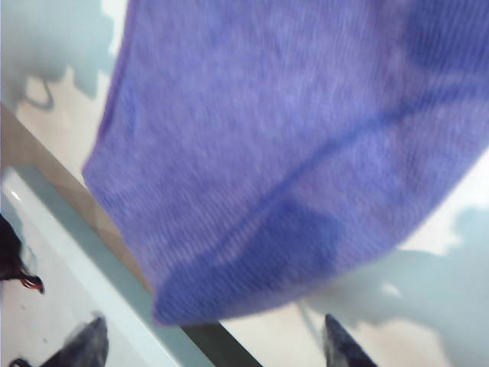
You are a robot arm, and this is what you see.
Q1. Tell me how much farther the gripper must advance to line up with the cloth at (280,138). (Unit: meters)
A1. ~0.066m

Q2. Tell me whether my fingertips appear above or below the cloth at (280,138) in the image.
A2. below

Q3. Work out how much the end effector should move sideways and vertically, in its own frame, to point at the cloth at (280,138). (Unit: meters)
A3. right 0.020m, up 0.024m

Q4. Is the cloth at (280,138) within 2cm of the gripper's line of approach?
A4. no

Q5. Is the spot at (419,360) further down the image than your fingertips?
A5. yes

